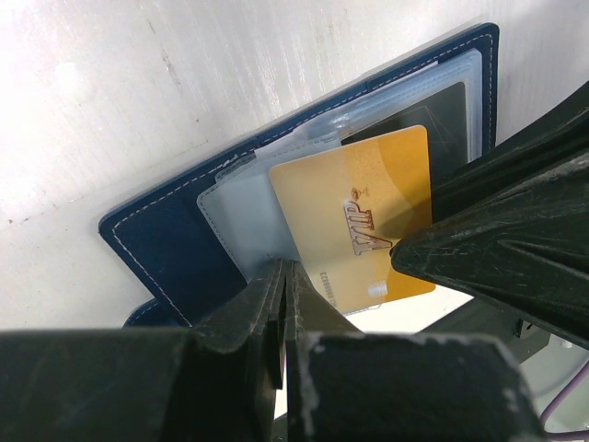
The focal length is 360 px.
* **the gold card grip opening (inches):** 2
* **the card holder @ <160, 232> distance to camera (inches):** 5
